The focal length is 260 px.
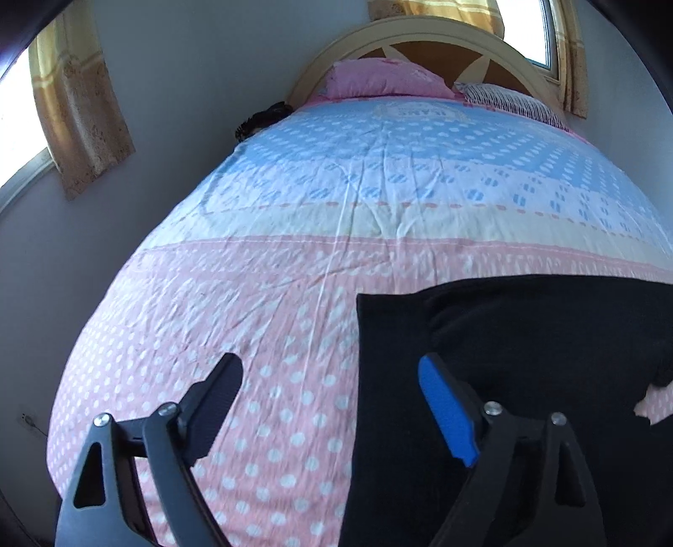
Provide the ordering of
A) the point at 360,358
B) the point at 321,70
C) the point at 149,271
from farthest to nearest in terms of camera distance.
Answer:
the point at 321,70 → the point at 149,271 → the point at 360,358

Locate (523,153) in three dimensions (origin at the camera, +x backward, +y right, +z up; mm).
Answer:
(-412, 454, 312)

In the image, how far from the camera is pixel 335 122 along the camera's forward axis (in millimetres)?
655

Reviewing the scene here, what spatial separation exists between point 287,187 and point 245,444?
0.341 meters

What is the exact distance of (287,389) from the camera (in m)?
0.168

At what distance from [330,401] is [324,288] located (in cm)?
10.0

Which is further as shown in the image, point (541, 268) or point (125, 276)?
point (125, 276)

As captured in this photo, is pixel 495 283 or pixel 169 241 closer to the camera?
pixel 495 283

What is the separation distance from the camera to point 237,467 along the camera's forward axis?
130 mm

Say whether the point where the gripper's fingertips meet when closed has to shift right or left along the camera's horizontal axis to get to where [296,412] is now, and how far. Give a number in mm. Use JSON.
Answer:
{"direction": "left", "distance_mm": 22}

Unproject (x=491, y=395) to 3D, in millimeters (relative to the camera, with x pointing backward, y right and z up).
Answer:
(-128, 102, -68)

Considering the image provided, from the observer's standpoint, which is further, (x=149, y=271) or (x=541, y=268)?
(x=149, y=271)

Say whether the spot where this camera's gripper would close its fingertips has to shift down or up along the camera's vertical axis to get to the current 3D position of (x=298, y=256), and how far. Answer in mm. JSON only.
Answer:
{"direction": "up", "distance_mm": 66}

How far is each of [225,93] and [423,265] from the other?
1967 millimetres

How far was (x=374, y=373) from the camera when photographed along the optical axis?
0.158 metres

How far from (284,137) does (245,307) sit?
590mm

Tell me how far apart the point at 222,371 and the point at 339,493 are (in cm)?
10.3

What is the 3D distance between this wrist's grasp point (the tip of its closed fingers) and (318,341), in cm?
6.2

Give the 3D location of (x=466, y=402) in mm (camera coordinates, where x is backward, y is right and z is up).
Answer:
(-72, 47, -39)

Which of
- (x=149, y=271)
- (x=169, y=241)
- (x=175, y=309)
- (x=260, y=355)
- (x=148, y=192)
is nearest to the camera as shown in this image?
(x=260, y=355)

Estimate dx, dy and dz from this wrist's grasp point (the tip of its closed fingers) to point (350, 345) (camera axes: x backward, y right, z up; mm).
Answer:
(-55, 16, -8)

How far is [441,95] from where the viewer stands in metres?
0.863

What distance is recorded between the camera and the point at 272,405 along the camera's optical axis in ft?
0.525

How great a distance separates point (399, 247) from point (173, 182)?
1.343m

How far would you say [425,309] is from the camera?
18.4 centimetres

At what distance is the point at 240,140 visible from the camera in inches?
49.70

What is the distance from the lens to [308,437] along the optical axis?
14.3 cm
